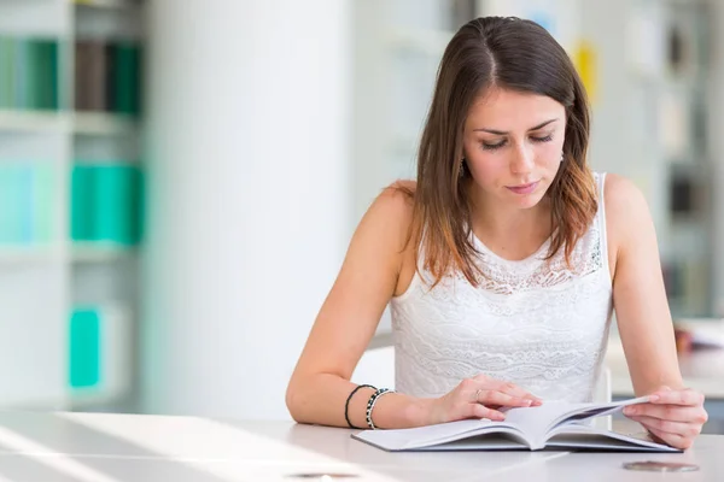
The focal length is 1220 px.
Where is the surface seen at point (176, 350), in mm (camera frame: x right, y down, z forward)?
(-629, 371, 4133)

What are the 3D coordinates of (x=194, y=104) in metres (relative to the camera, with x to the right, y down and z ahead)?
(-0.56, -0.46, 4.06)

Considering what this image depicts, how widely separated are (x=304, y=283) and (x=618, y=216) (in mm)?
2139

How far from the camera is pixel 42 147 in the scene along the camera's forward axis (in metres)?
3.88

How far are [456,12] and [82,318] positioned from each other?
2.35 m

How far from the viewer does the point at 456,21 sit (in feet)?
18.1

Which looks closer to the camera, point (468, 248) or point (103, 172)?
point (468, 248)

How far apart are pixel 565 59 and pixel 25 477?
1061 millimetres

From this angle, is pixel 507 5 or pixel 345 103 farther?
pixel 507 5

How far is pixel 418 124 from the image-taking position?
5.32 m

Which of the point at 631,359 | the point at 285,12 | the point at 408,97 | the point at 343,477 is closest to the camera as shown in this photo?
the point at 343,477

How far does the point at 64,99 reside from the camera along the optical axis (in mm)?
3910

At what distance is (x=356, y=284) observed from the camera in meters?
2.02

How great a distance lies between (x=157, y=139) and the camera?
4.15 metres

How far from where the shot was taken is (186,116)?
407cm

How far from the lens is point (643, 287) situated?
2.03 metres

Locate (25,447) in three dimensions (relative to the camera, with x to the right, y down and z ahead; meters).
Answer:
(-0.45, 0.27, 1.62)

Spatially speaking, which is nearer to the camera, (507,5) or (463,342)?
(463,342)

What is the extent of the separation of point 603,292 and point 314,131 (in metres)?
2.18

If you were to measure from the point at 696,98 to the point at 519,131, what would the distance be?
20.9ft

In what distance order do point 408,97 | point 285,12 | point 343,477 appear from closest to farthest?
point 343,477
point 285,12
point 408,97

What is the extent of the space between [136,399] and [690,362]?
220 centimetres

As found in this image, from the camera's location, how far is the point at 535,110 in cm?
190
